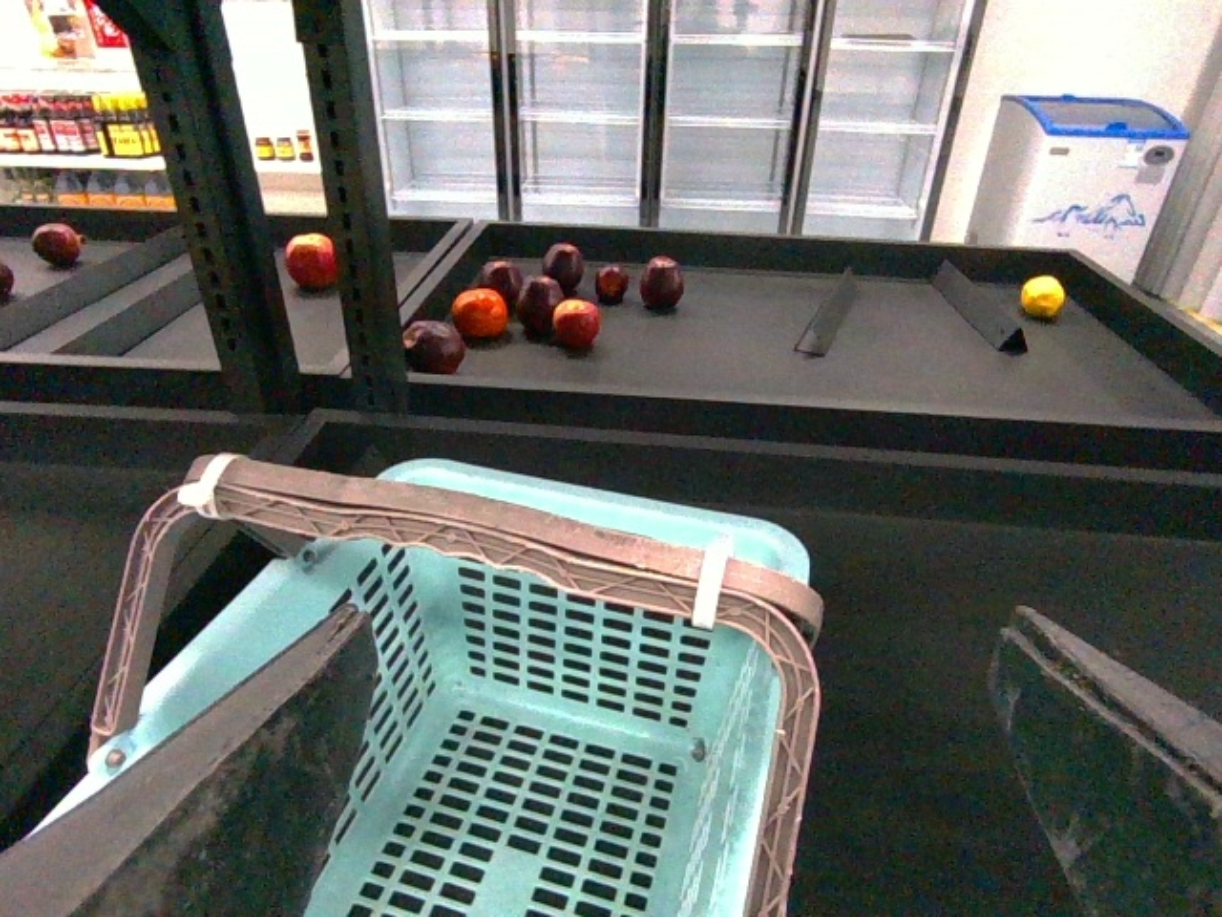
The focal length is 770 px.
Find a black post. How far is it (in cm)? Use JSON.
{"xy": [329, 27], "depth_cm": 64.8}
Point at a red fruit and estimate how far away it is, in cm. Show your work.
Location: (575, 323)
Endpoints: (577, 300), (577, 348)
Apparent size = 348 − 300 = 48 px
True size ≈ 7.4 cm
Distance from the camera = focal length × true size ÷ apparent size = 770 × 7.4 ÷ 48 = 118.7 cm
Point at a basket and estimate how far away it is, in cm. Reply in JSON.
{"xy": [583, 753], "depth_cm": 55.7}
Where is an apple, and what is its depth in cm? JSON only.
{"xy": [58, 243], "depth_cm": 150.7}
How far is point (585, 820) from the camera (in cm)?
52.0
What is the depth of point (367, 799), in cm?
50.4
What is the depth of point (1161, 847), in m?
0.074
